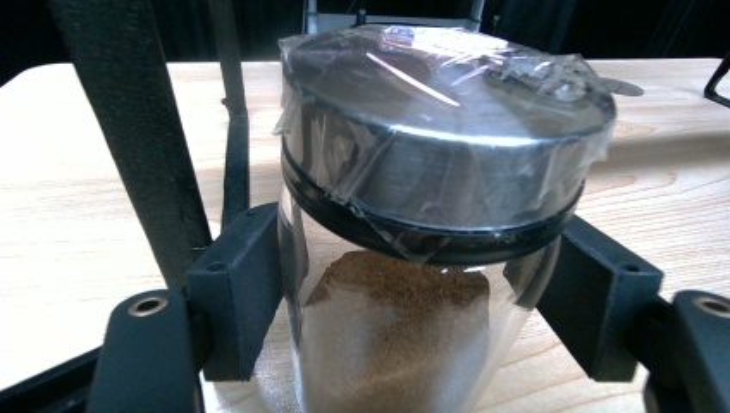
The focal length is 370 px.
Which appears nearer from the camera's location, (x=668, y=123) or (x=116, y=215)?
(x=116, y=215)

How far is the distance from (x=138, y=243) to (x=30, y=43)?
1179 millimetres

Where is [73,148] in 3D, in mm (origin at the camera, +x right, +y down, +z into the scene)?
(-136, -27, 174)

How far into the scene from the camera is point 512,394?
96mm

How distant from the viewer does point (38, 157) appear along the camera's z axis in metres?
0.17

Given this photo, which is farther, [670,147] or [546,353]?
[670,147]

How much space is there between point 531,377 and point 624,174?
139mm

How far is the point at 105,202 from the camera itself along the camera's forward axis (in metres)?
0.14

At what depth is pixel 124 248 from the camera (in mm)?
128

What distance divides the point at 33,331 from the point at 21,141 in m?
0.13

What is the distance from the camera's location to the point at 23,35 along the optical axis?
2.999 ft

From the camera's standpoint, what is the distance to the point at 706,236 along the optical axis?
15.6cm

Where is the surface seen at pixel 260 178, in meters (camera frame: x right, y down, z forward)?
(-0.045, -0.012, 0.163)

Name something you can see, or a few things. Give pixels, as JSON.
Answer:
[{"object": "spice jar", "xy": [431, 258]}]

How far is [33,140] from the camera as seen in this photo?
178 mm

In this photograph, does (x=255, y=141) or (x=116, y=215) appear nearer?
(x=116, y=215)

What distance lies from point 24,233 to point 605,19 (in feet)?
4.70

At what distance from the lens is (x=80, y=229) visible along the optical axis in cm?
13.1
